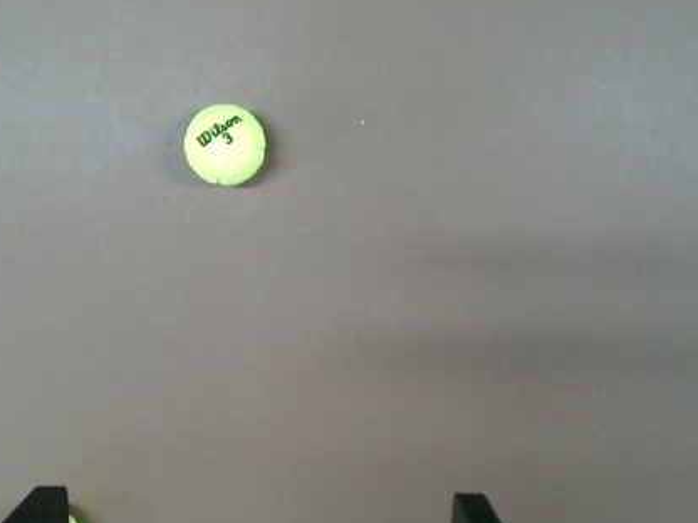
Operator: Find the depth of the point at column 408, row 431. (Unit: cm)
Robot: around 63.1 cm
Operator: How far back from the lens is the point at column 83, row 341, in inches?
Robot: around 23.6 in
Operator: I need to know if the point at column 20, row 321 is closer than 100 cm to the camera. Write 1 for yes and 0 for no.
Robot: 1
